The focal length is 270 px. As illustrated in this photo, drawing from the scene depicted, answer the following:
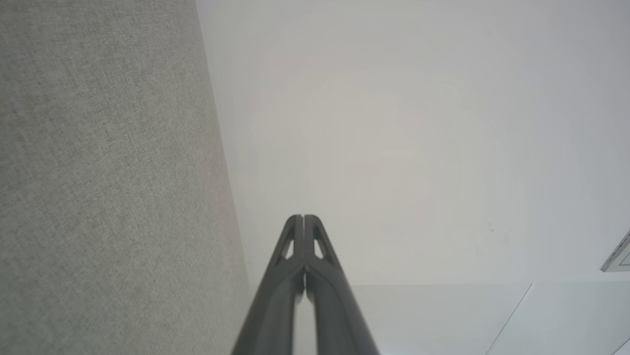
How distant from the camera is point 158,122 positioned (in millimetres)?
230

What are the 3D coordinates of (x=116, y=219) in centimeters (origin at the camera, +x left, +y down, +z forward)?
(13.6, 2.9, 18.0)

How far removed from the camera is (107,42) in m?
0.172

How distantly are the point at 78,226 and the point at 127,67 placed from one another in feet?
0.380

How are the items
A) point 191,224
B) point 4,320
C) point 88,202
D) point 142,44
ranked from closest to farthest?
point 4,320, point 88,202, point 142,44, point 191,224

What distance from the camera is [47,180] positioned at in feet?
0.439

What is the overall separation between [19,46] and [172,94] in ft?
0.459

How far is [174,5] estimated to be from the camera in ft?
0.874

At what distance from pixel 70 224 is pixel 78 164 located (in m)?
0.035

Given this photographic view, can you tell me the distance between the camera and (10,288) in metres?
0.117

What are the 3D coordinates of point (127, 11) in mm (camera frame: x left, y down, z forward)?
(138, -123, 191)

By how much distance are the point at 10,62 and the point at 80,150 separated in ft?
0.176

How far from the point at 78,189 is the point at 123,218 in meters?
0.040

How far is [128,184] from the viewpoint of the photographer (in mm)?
191

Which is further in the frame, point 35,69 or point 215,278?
point 215,278

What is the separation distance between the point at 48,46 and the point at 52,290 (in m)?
0.130

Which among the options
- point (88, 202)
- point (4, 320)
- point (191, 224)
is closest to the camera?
point (4, 320)

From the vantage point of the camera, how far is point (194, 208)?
294 mm

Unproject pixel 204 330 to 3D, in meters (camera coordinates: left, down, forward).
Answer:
(0.135, 0.187, 0.324)

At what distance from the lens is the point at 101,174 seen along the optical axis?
16.8cm

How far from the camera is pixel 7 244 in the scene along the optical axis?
0.115m

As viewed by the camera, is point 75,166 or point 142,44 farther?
point 142,44
